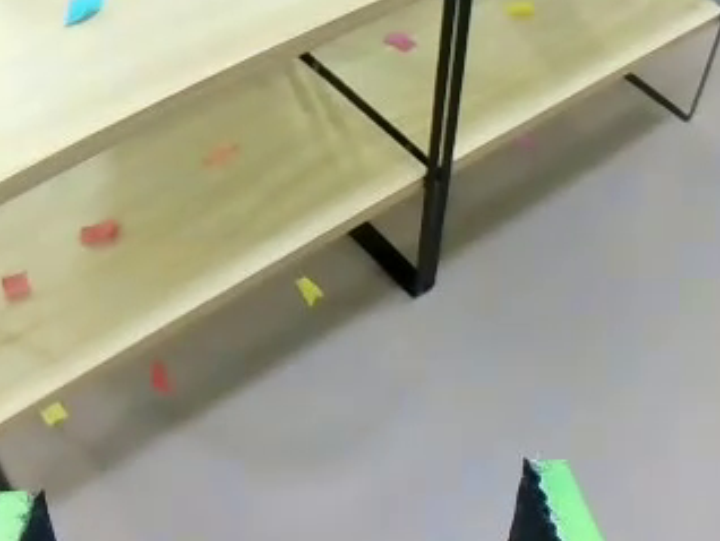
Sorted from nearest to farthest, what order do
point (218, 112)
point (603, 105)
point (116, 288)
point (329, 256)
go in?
point (116, 288)
point (218, 112)
point (329, 256)
point (603, 105)

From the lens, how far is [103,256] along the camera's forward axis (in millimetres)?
567

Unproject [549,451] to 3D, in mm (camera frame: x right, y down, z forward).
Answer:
(158, 148, 658)

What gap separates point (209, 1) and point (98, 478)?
39.5 cm

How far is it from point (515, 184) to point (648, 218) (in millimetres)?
143

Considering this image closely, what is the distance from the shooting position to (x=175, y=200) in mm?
599

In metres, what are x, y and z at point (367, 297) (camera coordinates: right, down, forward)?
(0.008, 0.024, 0.745)

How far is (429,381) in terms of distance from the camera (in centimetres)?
69.6

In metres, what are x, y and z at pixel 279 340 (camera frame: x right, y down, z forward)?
(-0.070, 0.061, 0.717)

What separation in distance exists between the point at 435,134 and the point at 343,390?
0.776 ft

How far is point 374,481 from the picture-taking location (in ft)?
2.10

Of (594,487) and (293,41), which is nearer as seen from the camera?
(293,41)

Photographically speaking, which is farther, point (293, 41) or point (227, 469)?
point (227, 469)

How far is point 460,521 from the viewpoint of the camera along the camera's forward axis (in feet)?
2.04

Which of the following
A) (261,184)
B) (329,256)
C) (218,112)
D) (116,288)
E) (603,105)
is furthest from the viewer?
(603,105)

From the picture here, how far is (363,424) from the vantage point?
0.67m

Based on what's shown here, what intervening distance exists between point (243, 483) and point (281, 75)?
0.34m

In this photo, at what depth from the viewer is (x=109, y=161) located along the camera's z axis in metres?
0.62

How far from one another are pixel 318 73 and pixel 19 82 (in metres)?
0.32

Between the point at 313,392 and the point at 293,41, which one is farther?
the point at 313,392

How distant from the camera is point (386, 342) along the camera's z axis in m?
0.72

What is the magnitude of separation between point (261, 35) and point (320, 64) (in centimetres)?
26.7

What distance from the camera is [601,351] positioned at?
2.350ft
